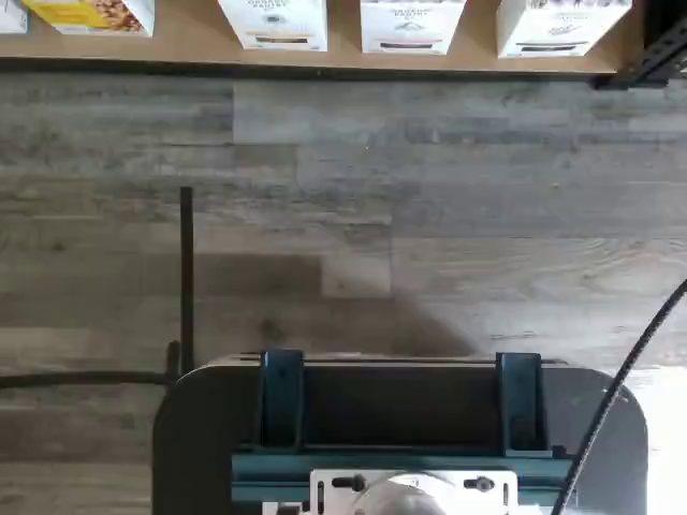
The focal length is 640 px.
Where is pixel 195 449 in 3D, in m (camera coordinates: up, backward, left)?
(-0.184, -0.665, 0.160)

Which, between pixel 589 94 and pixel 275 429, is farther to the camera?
pixel 589 94

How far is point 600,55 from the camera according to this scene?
909 mm

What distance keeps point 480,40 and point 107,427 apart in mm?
801

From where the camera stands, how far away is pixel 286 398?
2.063 ft

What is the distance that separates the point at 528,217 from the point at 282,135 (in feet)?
1.300

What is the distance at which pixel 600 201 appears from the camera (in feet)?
3.225

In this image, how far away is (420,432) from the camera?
650 millimetres

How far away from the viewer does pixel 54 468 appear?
3.308ft

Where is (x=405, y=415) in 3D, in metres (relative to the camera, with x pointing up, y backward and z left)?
(-0.147, -0.651, -0.053)

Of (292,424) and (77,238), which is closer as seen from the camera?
(292,424)

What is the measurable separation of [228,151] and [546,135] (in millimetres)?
487

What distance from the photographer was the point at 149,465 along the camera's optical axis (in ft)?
3.293

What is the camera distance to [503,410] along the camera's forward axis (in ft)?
2.002

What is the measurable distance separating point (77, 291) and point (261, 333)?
29.1cm

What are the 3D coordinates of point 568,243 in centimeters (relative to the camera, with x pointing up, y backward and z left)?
(4.0, -98.3, -32.7)

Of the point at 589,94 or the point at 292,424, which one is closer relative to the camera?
the point at 292,424

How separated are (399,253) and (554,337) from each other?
0.266m

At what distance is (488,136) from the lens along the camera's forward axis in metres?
0.989

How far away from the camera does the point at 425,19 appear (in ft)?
2.575

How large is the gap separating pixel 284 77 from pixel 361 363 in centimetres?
51.9
